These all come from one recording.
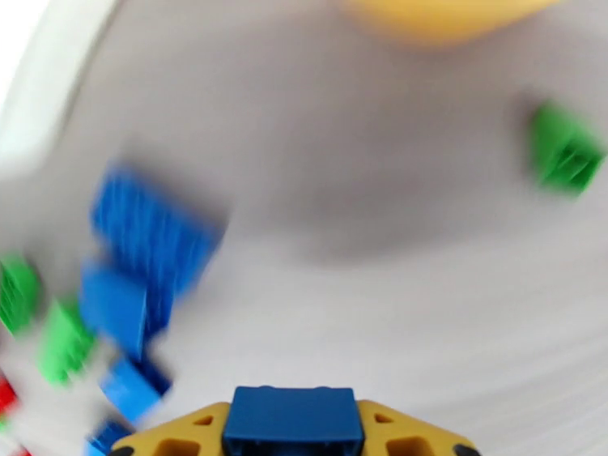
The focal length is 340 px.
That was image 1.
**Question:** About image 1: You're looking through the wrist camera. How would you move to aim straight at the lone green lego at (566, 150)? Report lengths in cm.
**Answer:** Right by 11.6 cm and up by 7.4 cm.

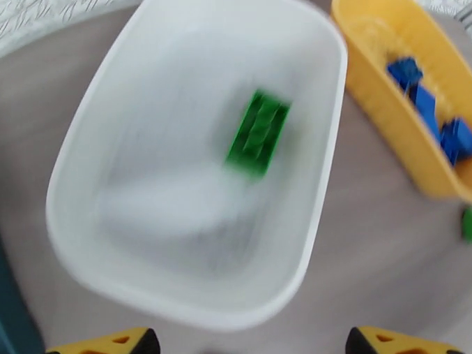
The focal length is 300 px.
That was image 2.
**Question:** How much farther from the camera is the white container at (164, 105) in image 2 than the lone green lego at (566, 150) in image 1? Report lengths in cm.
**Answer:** 11.4 cm.

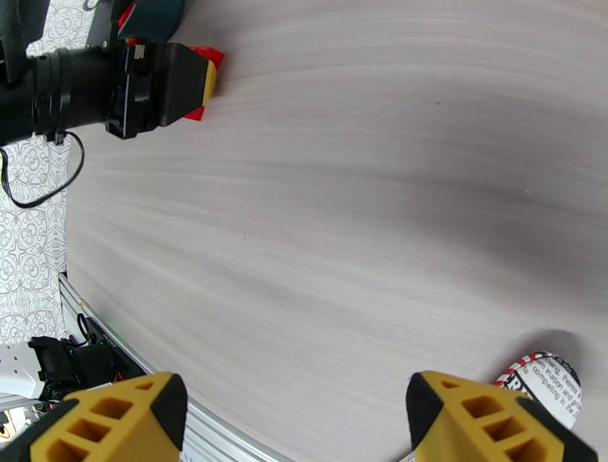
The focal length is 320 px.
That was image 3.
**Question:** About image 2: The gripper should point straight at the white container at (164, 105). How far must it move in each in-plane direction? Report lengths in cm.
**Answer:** Left by 6.5 cm and up by 5.5 cm.

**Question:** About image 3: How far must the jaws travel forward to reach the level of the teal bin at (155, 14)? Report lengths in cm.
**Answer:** 24.3 cm.

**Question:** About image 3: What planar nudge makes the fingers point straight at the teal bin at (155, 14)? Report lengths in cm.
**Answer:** Left by 14.4 cm and up by 17.0 cm.

